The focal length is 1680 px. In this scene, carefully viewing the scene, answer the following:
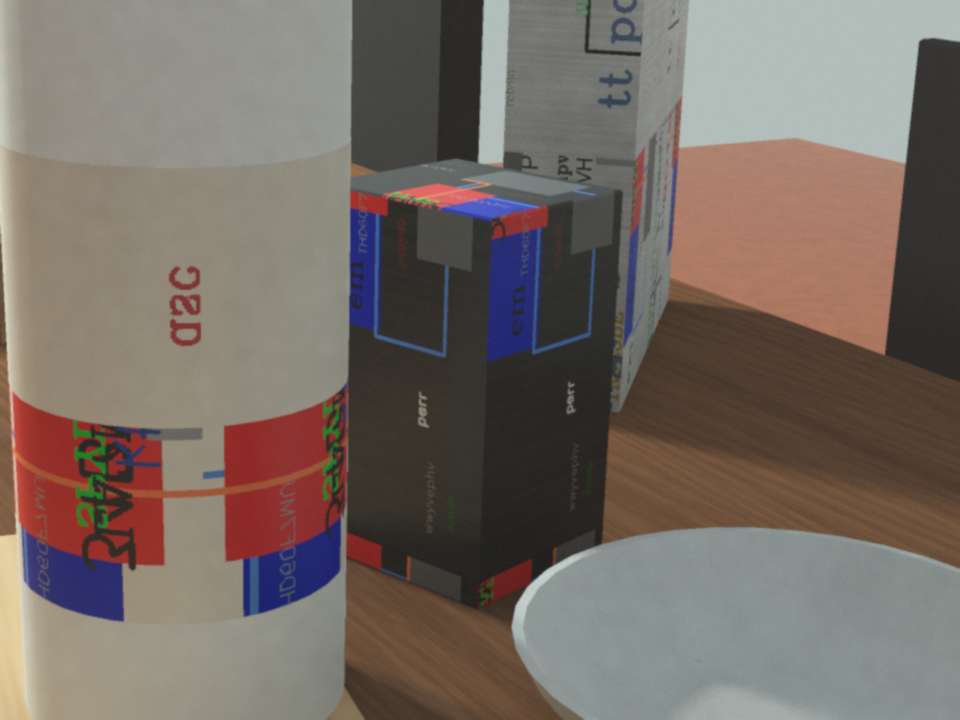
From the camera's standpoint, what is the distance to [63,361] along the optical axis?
1.328 feet

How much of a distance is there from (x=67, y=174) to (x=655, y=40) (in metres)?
0.381

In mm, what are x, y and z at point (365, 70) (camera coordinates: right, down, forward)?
(-96, -243, 1413)

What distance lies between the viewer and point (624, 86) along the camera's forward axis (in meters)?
0.676

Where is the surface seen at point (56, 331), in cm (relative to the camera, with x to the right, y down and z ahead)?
(-10.2, -0.7, 40.4)

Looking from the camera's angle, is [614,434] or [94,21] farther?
[614,434]

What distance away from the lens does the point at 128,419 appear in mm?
404

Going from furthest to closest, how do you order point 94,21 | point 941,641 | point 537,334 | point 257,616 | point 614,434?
point 614,434
point 537,334
point 941,641
point 257,616
point 94,21

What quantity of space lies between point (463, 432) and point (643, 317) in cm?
27.8

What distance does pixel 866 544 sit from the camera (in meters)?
0.507

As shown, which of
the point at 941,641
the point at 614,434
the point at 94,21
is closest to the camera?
the point at 94,21

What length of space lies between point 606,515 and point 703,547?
10.0 centimetres

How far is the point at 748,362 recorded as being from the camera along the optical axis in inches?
31.31

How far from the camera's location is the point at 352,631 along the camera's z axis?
512mm

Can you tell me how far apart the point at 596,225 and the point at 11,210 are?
19.6 centimetres

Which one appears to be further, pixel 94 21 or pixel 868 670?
pixel 868 670

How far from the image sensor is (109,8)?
14.78 inches

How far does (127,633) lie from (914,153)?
207.5 cm

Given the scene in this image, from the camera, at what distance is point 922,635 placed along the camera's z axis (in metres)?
0.487

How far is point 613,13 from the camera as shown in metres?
0.669

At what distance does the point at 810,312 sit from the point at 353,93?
282.8cm

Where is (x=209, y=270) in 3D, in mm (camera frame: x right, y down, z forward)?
(-63, -21, 395)

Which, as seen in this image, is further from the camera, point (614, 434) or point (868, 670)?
point (614, 434)
